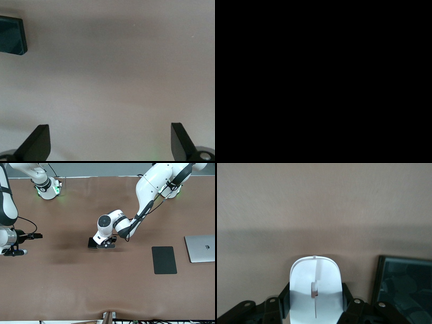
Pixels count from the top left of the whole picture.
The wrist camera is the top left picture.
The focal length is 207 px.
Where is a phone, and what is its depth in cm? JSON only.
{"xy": [7, 35], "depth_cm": 44.2}
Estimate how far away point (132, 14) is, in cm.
37.9
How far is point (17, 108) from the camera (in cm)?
58.1
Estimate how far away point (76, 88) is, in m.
0.497
